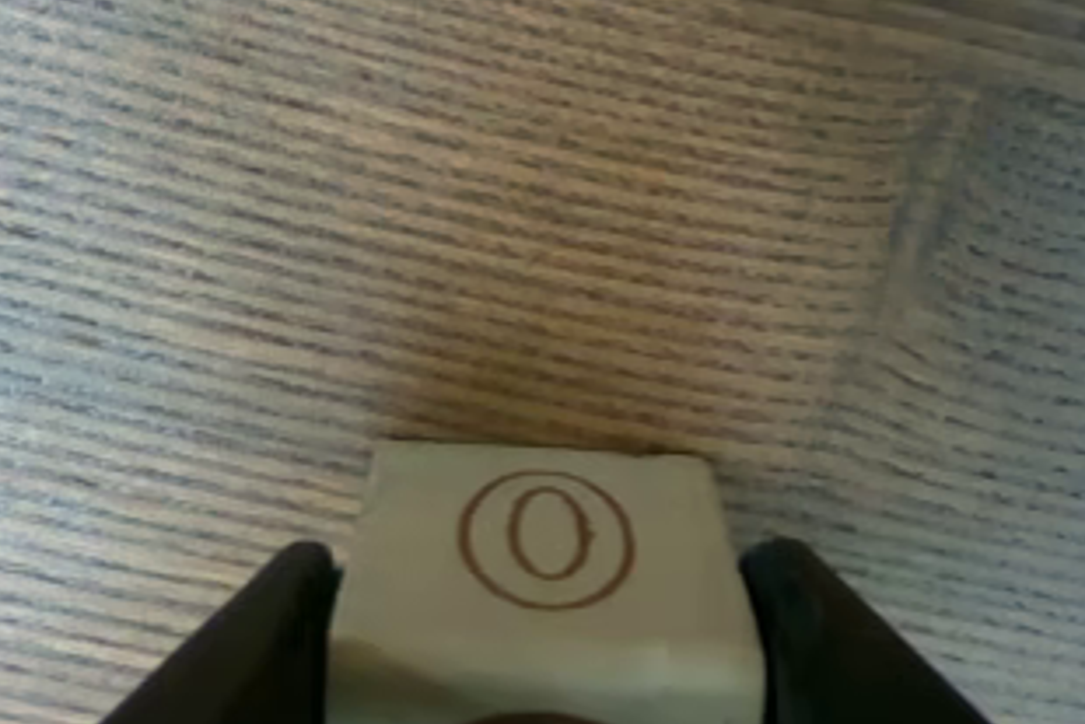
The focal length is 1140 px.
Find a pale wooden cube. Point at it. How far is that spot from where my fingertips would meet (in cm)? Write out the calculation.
Where the fingertips would meet: at (544, 600), depth ≈ 9.5 cm
Pale wooden cube: at (540, 638), depth ≈ 7.9 cm
Ahead = object depth - fingertip depth = 7.9 - 9.5 = -1.6 cm
Right of the fingertips ≈ 0.0 cm
Down from the fingertips ≈ -0.3 cm
Straight-line distance = √(ahead² + right² + down²) = √((-1.6)² + 0.0² + (-0.3)²) = 1.6 cm
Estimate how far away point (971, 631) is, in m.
0.112
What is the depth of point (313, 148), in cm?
9.7
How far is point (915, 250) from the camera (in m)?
0.101
